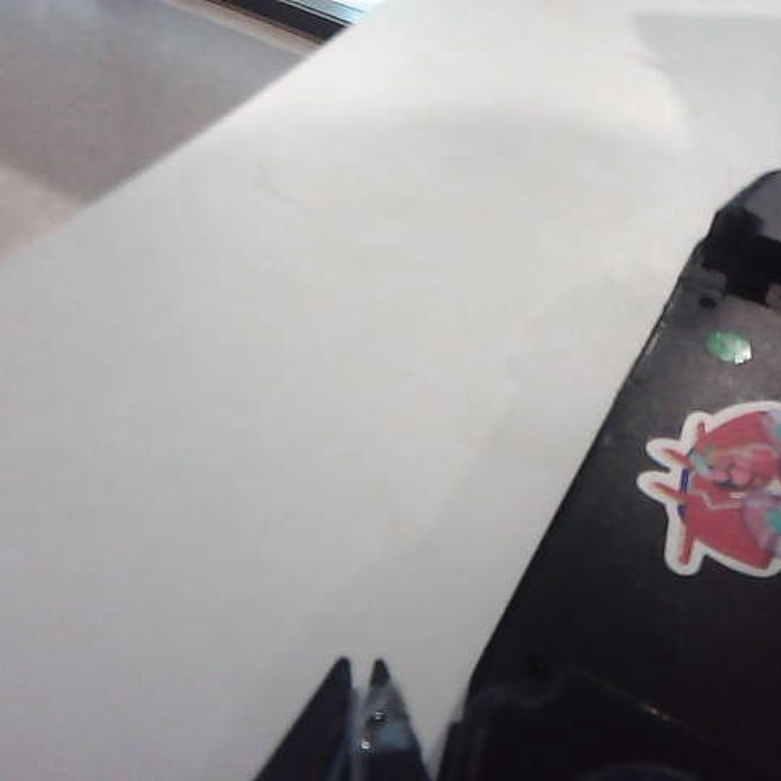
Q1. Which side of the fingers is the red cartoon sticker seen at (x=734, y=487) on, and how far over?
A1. 0.071 m to the right

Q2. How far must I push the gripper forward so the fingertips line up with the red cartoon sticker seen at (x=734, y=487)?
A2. 0.058 m

